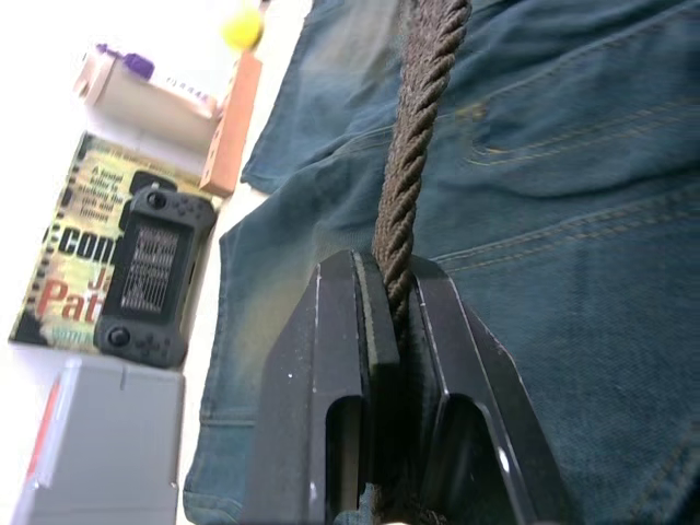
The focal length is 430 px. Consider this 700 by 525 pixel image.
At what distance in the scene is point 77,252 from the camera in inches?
19.20

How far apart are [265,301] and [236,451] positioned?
118mm

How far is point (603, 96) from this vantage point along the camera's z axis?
0.567 feet

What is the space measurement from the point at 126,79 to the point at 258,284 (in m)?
0.324

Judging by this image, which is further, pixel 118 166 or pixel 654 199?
pixel 118 166

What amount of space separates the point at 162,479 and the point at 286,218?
275 mm

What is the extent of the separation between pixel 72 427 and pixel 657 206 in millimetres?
454

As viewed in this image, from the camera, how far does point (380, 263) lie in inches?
3.08

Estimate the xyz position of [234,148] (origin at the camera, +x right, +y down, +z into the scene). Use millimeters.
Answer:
(-138, -139, 529)

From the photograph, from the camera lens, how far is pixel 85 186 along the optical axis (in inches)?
19.83

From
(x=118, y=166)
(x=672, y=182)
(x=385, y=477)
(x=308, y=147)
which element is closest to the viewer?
(x=385, y=477)

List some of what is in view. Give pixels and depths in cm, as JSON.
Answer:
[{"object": "braided belt", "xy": [421, 131], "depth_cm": 8.2}]

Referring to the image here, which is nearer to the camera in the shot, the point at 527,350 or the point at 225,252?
the point at 527,350

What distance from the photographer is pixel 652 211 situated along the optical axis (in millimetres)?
144

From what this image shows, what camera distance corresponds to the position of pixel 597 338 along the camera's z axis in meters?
0.144

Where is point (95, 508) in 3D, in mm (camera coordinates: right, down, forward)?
(-213, 210, 360)

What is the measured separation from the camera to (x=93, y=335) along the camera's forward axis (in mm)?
455

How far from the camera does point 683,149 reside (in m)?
0.142
